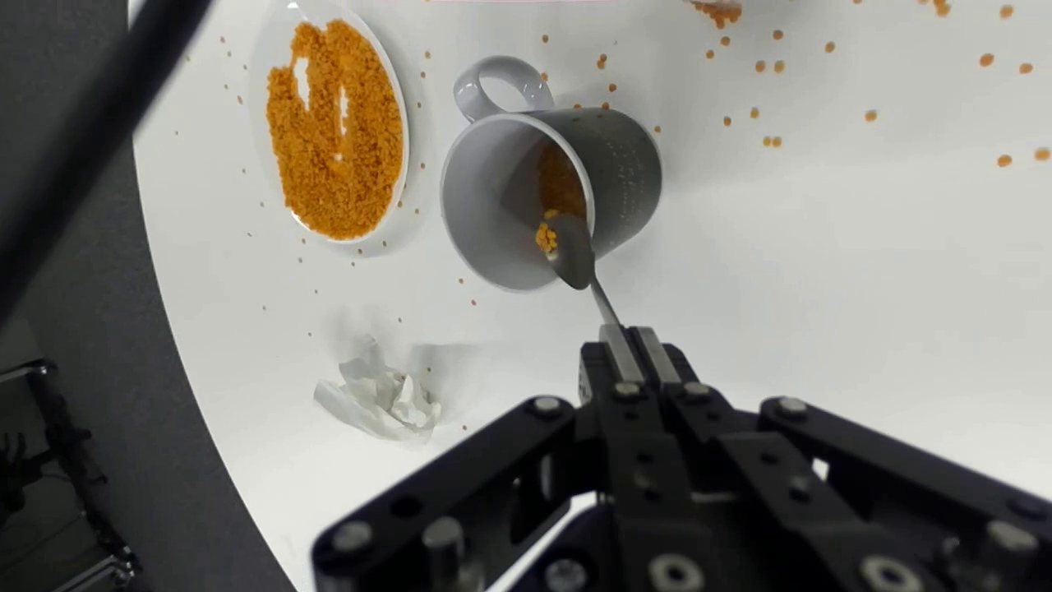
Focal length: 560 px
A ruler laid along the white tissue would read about 9.4 cm.
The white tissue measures 6.4 cm across.
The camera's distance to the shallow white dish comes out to 46.7 cm.
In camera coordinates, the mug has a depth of 32.3 cm.
